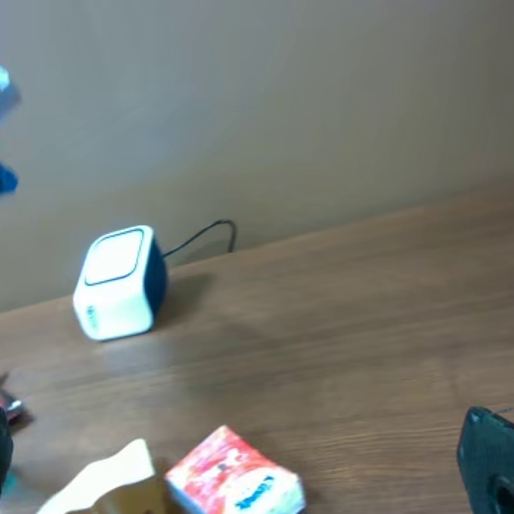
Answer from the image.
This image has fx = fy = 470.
Give me the position of the white barcode scanner, taking the gripper's closed fingertip point as the reference, in millimeters along the camera axes (x right, y down, z forward). (-127, 4, 421)
